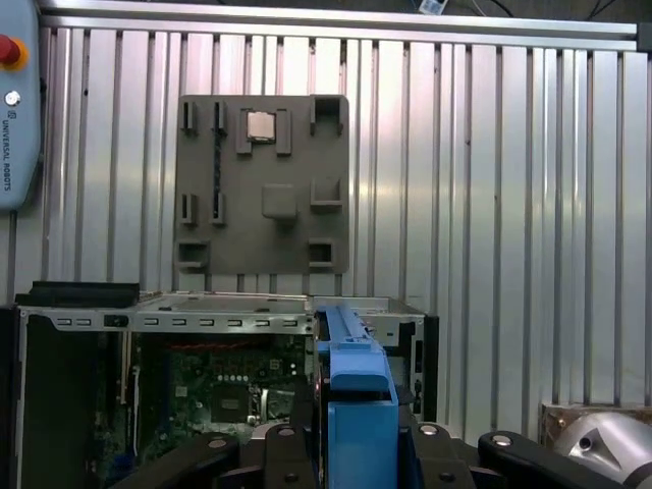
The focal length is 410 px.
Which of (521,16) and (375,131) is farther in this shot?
(521,16)

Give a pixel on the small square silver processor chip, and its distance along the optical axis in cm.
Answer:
[263, 124], 48.4 cm

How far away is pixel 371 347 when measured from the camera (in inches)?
5.53

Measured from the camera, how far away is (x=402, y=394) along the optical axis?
0.15m

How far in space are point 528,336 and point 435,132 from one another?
11.13 inches

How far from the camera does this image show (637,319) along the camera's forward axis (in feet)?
1.68

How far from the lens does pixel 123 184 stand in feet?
1.62

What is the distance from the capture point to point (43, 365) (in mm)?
348

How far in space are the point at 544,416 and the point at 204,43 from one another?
2.070 feet

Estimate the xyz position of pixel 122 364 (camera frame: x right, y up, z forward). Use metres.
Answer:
(-0.229, -0.131, 0.458)

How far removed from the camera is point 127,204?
1.619 ft

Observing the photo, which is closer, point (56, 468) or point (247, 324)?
point (247, 324)

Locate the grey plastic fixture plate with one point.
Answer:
(263,182)

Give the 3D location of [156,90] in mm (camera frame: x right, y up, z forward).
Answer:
(-208, 198, 499)

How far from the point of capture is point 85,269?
0.49 metres

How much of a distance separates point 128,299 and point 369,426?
289mm

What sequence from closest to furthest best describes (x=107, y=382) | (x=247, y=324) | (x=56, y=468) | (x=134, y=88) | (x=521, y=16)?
(x=247, y=324)
(x=56, y=468)
(x=107, y=382)
(x=134, y=88)
(x=521, y=16)

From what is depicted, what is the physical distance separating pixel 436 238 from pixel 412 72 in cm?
21.3

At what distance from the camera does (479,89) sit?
0.51 meters
